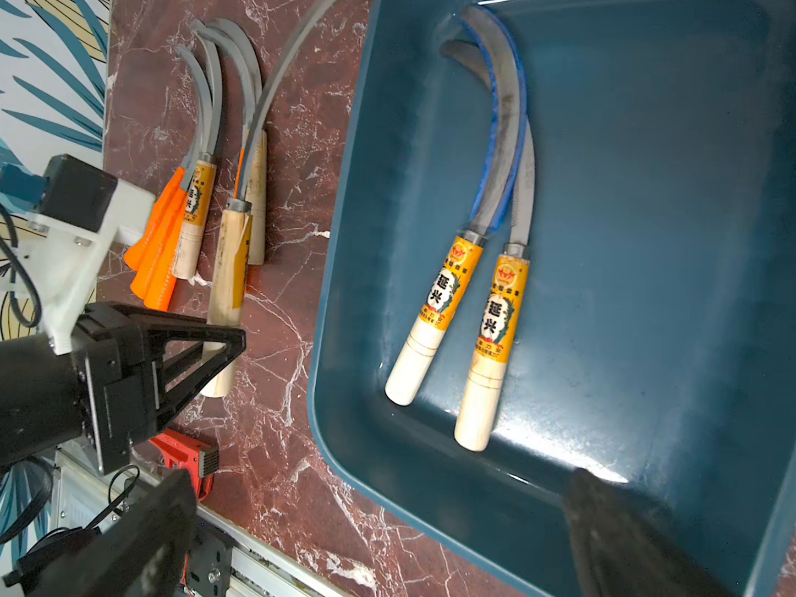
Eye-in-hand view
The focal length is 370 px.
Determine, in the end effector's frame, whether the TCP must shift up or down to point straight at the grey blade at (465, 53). up
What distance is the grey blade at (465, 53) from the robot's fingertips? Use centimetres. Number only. 28.9
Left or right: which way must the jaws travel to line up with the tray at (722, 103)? right
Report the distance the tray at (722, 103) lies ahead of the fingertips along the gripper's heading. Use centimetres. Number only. 17.1
